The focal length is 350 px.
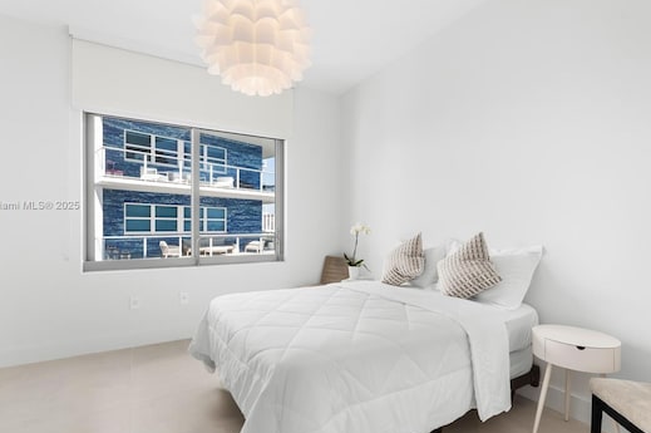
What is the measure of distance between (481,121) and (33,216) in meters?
3.67

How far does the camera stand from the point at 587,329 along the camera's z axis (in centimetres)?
205

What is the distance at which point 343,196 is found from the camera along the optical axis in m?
4.37

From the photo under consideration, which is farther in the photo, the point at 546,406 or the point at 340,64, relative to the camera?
the point at 340,64

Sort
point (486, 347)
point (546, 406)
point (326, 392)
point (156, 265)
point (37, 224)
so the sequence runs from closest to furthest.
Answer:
point (326, 392) → point (486, 347) → point (546, 406) → point (37, 224) → point (156, 265)

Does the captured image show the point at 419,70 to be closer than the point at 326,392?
No

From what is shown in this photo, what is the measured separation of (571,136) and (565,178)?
10.3 inches

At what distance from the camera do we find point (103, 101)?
9.80ft

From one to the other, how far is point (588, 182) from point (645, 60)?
67 cm

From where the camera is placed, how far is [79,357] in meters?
2.93

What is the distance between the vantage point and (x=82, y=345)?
298cm

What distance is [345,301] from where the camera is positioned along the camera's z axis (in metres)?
2.24

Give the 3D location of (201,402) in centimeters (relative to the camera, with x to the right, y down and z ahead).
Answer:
(-79, 117, 222)

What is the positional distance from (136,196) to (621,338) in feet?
12.8

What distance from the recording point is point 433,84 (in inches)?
122

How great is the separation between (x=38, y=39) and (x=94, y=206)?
1439 millimetres

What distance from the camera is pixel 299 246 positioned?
13.6 feet

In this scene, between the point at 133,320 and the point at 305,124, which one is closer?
the point at 133,320

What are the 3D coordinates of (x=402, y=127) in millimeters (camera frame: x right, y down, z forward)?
(763, -893, 3451)

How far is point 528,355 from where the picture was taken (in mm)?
2186

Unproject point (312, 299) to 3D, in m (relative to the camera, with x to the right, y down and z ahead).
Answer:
(-0.08, 0.54, 2.28)

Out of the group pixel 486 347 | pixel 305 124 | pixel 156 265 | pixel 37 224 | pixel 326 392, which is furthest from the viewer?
pixel 305 124

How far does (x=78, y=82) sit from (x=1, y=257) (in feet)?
5.08
